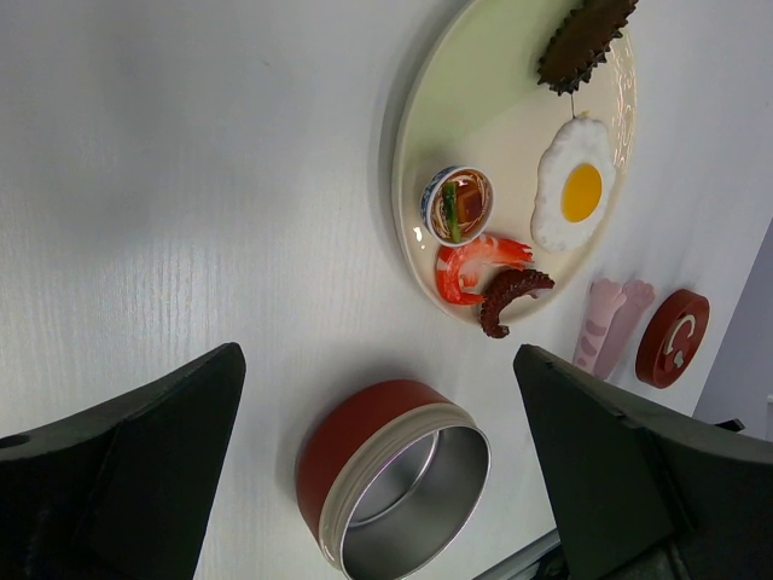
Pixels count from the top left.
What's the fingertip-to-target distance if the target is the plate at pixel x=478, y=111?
16.6 centimetres

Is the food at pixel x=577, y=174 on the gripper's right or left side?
Right

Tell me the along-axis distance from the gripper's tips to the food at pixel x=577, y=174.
18.1 centimetres

